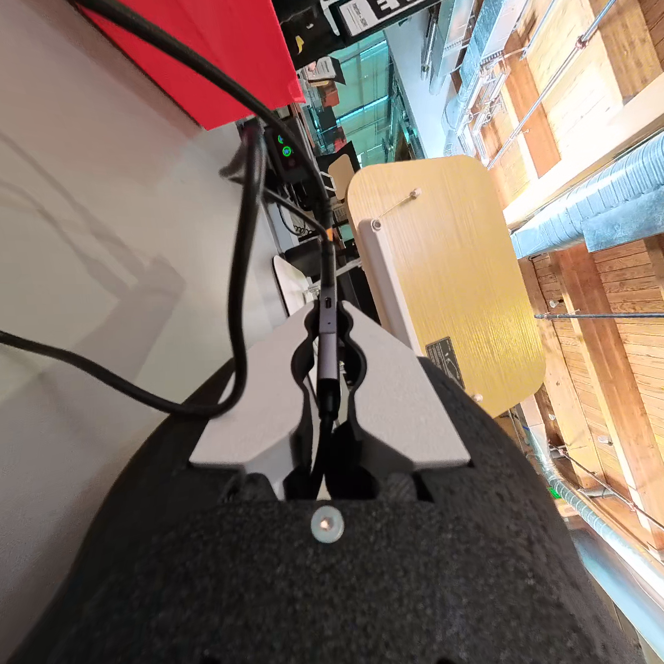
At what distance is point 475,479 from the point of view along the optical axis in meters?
0.060

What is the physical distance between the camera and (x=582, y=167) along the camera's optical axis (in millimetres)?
2490

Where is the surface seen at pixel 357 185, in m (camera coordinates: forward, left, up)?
(0.317, -0.029, 0.166)

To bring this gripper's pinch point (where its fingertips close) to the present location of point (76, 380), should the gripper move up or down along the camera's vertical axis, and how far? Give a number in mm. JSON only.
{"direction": "down", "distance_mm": 32}

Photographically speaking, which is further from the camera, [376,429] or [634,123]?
[634,123]

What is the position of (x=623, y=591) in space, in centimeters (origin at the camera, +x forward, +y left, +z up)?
(344.9, -360.3, -321.7)

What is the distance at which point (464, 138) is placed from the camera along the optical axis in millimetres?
4397

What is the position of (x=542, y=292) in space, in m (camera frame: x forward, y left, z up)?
(4.650, -3.512, 0.661)

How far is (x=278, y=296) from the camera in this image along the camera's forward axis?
33.7cm

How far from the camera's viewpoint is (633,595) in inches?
132.88

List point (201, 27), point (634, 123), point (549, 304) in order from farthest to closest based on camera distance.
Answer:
point (549, 304)
point (634, 123)
point (201, 27)

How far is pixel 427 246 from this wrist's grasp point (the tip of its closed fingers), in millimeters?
243

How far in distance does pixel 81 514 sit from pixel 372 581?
0.097 metres

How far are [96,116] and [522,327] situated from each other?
471 millimetres

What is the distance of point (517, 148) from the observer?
4.126 metres

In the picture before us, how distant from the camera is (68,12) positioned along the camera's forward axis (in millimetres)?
152

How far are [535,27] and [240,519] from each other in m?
5.223

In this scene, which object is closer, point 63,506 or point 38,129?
point 63,506

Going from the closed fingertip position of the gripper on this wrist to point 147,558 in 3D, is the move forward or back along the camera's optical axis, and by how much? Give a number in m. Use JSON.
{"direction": "back", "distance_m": 0.107}

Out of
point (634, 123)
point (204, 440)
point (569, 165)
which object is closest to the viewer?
point (204, 440)

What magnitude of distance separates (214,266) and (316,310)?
0.424 ft

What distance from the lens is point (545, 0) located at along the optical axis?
2940mm

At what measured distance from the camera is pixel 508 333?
0.379m

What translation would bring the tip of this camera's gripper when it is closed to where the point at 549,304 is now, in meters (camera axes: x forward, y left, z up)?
(4.387, -3.537, 0.433)

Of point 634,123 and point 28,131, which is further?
point 634,123

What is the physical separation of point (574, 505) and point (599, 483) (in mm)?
680

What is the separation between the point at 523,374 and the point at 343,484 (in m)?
0.392
